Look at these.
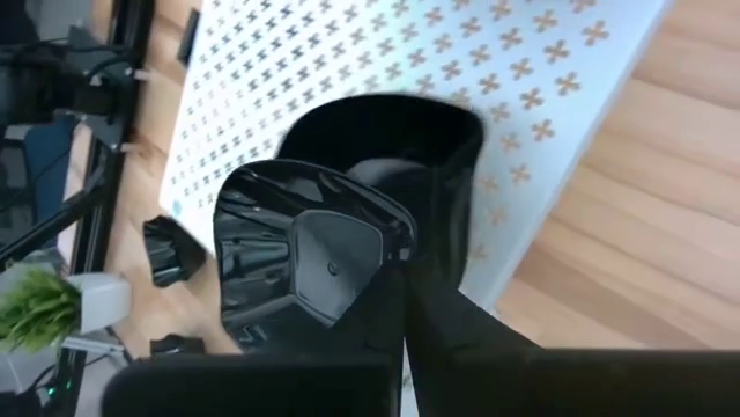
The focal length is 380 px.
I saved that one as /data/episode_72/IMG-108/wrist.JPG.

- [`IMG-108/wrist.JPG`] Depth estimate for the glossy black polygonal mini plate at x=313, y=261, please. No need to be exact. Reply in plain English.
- The z-distance from the camera to the glossy black polygonal mini plate at x=313, y=261 is 12 centimetres.
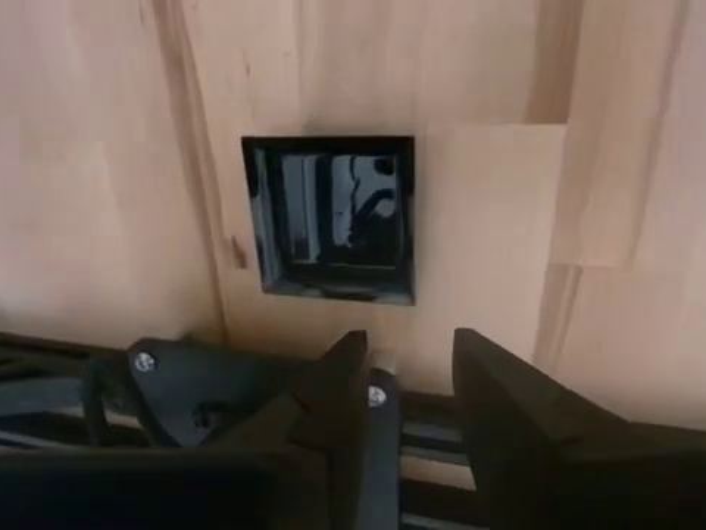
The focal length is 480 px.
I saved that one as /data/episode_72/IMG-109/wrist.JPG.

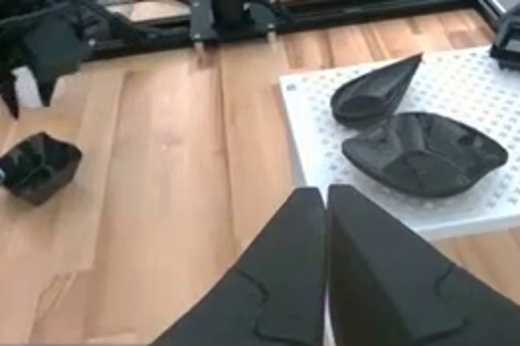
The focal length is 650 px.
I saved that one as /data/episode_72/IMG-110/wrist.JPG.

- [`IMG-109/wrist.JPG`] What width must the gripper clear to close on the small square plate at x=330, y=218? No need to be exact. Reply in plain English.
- Measured across, the small square plate at x=330, y=218 comes to 6 centimetres.
